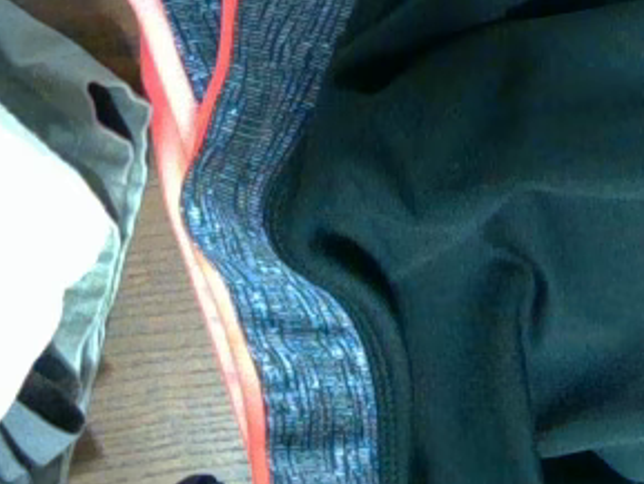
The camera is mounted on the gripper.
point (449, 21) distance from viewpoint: 19cm
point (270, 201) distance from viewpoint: 19cm
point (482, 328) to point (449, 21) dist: 9cm
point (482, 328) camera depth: 21cm
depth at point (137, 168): 23cm
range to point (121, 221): 23cm
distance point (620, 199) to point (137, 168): 14cm
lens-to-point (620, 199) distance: 20cm
